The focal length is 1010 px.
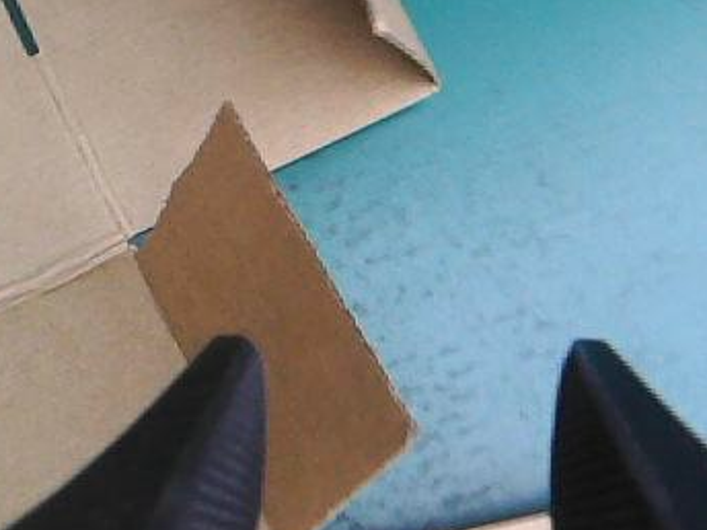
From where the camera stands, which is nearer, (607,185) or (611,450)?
(611,450)

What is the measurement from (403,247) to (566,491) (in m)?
0.209

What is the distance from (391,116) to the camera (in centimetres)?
32.7

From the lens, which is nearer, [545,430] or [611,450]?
[611,450]

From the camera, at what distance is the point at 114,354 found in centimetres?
30.1

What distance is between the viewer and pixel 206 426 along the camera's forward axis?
0.098 metres

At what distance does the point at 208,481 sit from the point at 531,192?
25.2 centimetres

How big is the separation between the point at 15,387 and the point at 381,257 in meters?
0.111

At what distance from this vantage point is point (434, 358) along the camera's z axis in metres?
0.318

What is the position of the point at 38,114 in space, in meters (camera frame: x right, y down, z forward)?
(-0.094, -0.045, 0.306)

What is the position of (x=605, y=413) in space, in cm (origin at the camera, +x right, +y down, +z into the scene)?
(2.4, 1.4, 10.0)

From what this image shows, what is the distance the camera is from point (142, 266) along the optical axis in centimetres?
30.4

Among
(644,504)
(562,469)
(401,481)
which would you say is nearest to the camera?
(644,504)

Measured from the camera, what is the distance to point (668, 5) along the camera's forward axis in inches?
13.85

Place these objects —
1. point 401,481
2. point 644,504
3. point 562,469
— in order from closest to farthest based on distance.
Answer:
1. point 644,504
2. point 562,469
3. point 401,481

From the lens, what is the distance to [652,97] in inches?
13.62

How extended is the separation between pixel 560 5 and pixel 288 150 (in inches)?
4.34

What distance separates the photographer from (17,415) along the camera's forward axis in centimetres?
29.3

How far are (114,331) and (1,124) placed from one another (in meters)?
0.070

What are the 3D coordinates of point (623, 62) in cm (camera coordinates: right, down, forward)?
(9.4, -7.0, 34.6)

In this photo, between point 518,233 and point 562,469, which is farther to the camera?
point 518,233

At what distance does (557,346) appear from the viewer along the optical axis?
1.072 ft

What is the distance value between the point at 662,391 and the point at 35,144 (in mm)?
210
